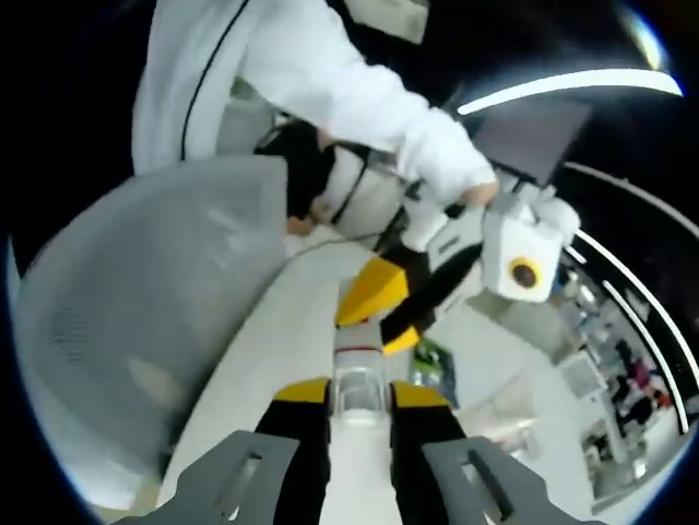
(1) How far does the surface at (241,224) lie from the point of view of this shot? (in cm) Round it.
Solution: About 27 cm.
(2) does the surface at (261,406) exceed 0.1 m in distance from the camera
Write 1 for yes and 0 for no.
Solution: 1
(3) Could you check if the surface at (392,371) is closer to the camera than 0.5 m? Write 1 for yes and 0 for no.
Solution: 1
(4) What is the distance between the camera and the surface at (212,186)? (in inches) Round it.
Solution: About 8 in.
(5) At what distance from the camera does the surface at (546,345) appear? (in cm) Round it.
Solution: About 185 cm.
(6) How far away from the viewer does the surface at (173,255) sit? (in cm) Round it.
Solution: About 17 cm.
